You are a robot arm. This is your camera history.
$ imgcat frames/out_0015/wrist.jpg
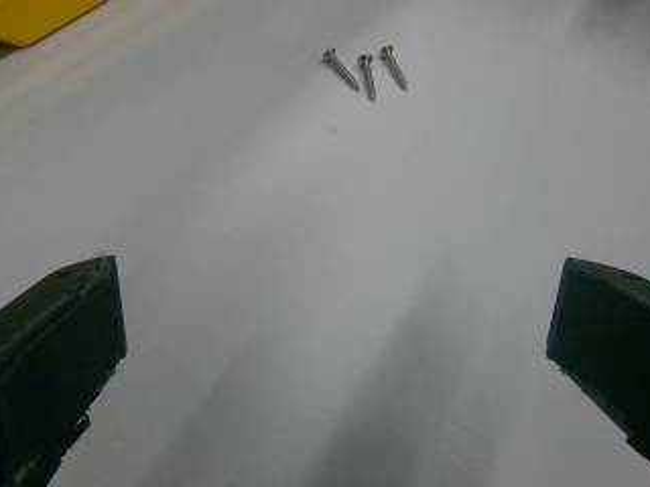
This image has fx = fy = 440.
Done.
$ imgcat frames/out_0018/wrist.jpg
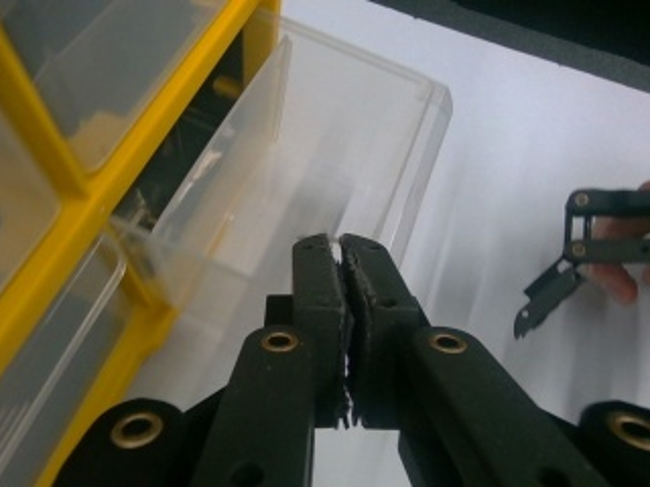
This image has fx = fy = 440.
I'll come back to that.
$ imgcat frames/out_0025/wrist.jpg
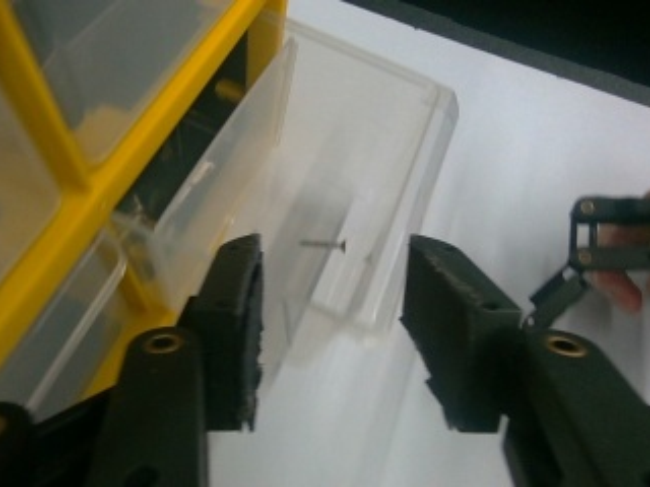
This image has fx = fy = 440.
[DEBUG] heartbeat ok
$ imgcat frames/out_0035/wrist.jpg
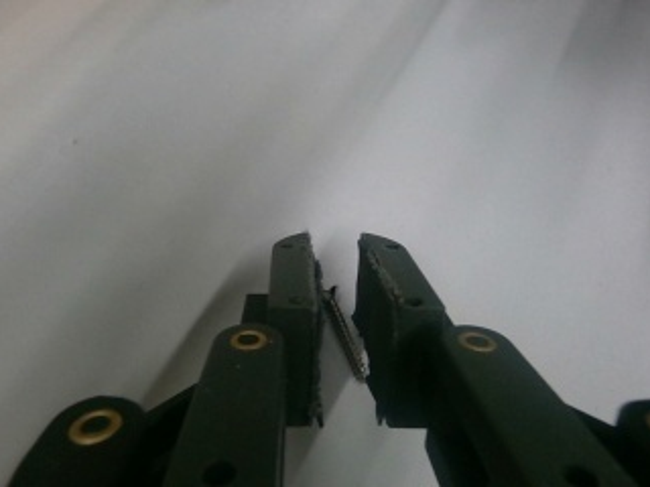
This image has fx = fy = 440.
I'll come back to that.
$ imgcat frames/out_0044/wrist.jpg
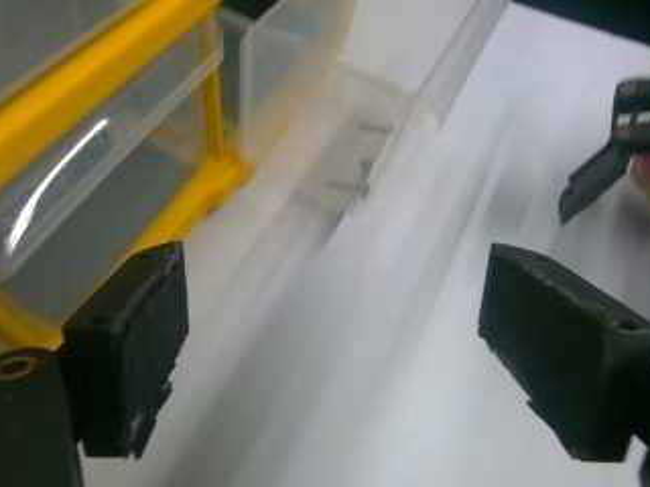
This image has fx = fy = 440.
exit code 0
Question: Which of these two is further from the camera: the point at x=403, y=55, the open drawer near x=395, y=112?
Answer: The point at x=403, y=55 is further away.

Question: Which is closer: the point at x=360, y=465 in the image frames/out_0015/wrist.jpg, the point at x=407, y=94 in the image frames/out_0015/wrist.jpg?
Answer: The point at x=360, y=465 in the image frames/out_0015/wrist.jpg, by the look of it.

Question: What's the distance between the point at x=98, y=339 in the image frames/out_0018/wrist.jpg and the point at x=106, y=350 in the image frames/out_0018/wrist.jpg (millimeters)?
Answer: About 13 millimetres apart.

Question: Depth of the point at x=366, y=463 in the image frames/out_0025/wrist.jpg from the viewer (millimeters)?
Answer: About 212 millimetres from the camera.

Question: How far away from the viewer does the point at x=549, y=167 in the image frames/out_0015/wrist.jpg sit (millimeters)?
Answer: Somewhere near 186 millimetres.

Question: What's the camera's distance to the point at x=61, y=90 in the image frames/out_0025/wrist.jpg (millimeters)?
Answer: Estimated at 95 millimetres.

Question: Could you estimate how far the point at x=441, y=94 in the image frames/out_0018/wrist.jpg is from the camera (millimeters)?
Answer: Around 188 millimetres.

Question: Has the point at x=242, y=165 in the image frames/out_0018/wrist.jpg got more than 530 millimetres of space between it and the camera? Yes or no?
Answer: No

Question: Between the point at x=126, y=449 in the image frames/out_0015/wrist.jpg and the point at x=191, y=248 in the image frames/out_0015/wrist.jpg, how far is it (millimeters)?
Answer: ~64 millimetres

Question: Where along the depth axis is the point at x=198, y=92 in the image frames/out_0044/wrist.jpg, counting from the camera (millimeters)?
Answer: Estimated at 182 millimetres.

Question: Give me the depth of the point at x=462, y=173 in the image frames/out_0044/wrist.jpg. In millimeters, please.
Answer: 288 millimetres.

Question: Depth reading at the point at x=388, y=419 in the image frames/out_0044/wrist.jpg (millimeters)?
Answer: Its depth is about 200 millimetres.

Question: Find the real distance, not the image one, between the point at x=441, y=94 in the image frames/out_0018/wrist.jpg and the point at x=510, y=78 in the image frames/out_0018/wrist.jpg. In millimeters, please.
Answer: It's about 211 millimetres.

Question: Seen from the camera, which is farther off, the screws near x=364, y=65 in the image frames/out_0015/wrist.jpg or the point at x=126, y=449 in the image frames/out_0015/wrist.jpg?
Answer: The more distant is the screws near x=364, y=65 in the image frames/out_0015/wrist.jpg.

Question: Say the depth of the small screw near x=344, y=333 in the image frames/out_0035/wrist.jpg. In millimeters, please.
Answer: Depth: 110 millimetres.

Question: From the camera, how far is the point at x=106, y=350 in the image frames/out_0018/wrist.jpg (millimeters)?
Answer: 186 millimetres or so.

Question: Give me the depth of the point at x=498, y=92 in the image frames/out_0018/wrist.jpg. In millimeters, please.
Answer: 351 millimetres or so.

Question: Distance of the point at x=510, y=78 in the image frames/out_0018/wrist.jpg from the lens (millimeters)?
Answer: Estimated at 360 millimetres.

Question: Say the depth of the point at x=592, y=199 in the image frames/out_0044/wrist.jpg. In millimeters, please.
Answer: It's about 229 millimetres away.

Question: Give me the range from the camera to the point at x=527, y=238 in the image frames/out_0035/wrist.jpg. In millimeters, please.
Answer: 134 millimetres or so.

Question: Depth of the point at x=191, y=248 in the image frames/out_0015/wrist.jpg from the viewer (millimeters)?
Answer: Roughly 148 millimetres.

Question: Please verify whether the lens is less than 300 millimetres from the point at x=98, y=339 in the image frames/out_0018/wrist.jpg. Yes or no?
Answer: Yes

